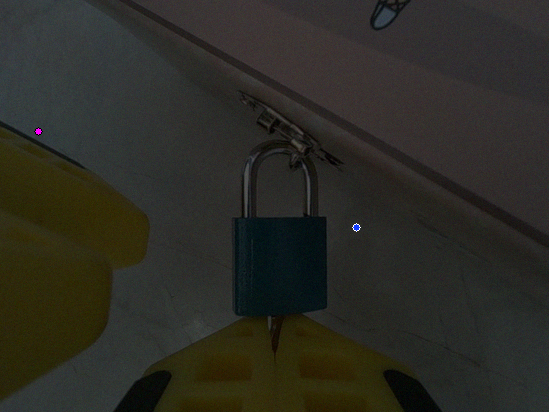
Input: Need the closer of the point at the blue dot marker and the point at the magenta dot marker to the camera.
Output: point at the blue dot marker
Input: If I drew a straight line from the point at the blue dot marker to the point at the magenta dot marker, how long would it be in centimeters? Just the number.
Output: 22.1
